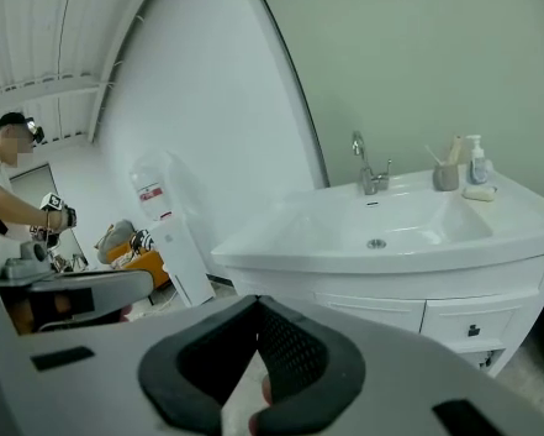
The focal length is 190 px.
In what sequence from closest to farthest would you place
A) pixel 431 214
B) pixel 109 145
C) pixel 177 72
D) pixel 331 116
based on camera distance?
pixel 431 214 → pixel 331 116 → pixel 177 72 → pixel 109 145

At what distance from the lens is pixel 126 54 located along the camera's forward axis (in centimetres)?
123.2

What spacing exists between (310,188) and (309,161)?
0.435 feet

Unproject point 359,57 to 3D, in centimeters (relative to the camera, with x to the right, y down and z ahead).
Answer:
(40.6, -71.0, 63.0)

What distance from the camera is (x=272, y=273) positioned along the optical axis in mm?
570

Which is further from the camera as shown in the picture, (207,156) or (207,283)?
(207,283)

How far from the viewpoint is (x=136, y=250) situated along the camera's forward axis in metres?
2.03

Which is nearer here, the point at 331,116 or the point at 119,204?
the point at 331,116

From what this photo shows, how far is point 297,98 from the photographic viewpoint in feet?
2.72

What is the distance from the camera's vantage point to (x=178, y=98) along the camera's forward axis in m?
1.11

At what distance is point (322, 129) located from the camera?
87.2 centimetres

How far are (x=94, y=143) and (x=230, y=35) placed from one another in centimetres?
389.6

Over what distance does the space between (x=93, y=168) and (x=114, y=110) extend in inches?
68.70

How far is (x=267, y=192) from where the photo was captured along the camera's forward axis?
1050 mm

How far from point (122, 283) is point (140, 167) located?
5.150 ft

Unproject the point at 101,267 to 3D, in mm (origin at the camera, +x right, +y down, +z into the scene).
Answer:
(-3274, 1013, 2758)

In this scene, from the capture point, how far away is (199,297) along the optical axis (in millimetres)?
1569

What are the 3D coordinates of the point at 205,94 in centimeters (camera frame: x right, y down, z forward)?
(-41.1, -77.3, 98.4)

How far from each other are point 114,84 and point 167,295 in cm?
273.6

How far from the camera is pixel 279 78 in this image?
741 mm

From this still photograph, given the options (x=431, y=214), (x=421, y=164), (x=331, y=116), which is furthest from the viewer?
(x=331, y=116)

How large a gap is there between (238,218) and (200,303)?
37.34 inches

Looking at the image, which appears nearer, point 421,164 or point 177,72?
point 421,164
